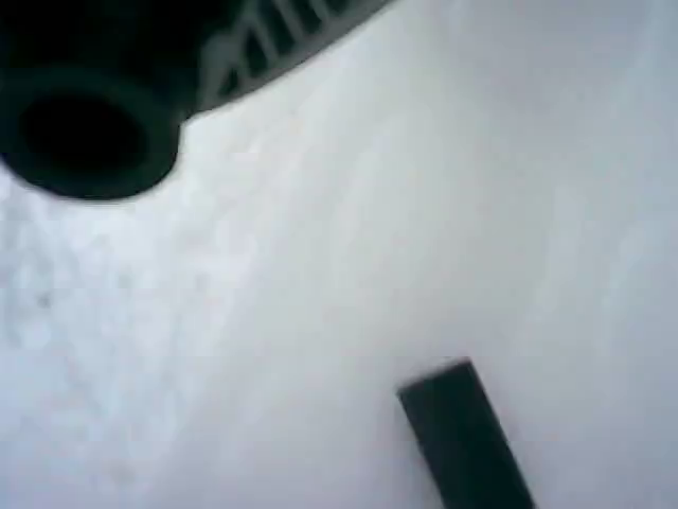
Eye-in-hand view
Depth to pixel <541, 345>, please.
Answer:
0.269 m
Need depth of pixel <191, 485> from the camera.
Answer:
0.283 m
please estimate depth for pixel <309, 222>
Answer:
0.253 m
